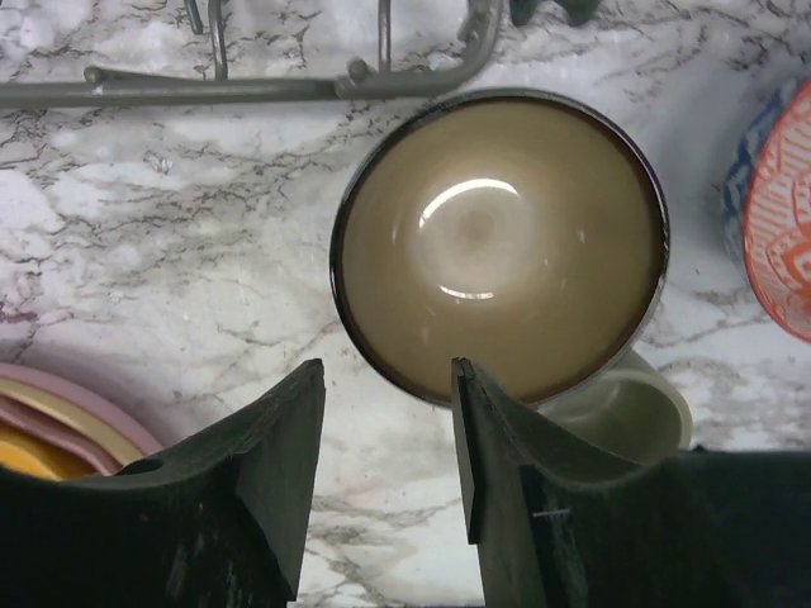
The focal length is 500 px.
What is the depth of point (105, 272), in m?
0.228
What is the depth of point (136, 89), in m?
0.199
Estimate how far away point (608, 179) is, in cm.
16.3
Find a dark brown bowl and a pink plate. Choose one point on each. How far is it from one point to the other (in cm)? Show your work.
Dark brown bowl: at (499, 233), depth ≈ 21.1 cm
Pink plate: at (96, 405), depth ≈ 22.6 cm
Difference across the image ≈ 19.8 cm
Depth difference = 22.6 − 21.1 = 1.5 cm
Total distance = √(difference across the image² + depth difference²) = √(19.8² + 1.5²) = 19.9 cm
